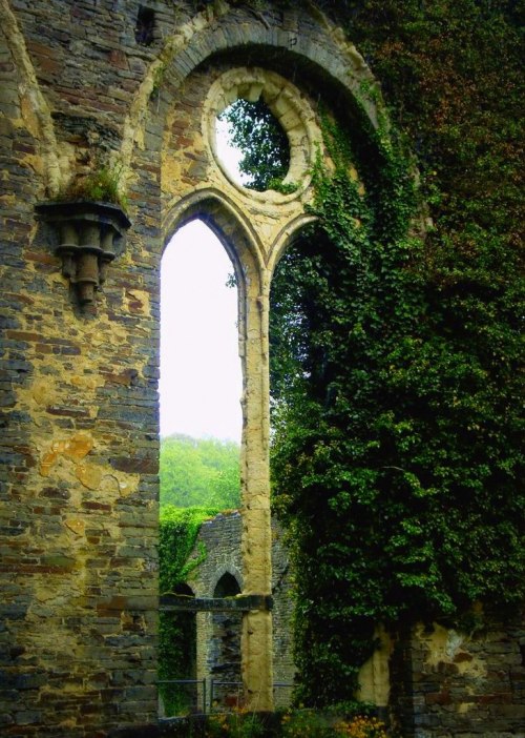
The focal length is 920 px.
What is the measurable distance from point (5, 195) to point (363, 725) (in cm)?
605

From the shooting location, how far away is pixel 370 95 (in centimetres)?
1130

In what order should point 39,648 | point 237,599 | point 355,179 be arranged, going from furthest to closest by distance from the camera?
point 355,179
point 237,599
point 39,648

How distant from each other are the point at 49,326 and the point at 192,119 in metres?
3.47

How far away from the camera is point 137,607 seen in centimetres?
775

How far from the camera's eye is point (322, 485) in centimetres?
986

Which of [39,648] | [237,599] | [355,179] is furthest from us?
[355,179]

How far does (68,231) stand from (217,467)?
156 ft

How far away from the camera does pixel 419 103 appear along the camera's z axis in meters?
11.5

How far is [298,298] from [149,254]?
2712 mm

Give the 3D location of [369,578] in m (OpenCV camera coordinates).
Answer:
(1.10, 2.16, 9.50)

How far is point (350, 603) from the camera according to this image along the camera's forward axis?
9500mm

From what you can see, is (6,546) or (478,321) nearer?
(6,546)

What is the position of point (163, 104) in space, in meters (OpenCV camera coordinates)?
(-1.03, -2.74, 9.55)

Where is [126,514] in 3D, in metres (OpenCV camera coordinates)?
(-1.17, 1.25, 7.93)

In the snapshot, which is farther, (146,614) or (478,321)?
(478,321)

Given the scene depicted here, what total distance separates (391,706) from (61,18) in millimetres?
7553

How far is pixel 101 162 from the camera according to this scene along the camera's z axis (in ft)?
27.9

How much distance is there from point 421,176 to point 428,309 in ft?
5.89

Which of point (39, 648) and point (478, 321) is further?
point (478, 321)

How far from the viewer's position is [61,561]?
7.52 m

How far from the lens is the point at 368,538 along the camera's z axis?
9.68m

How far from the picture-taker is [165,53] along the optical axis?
9516mm
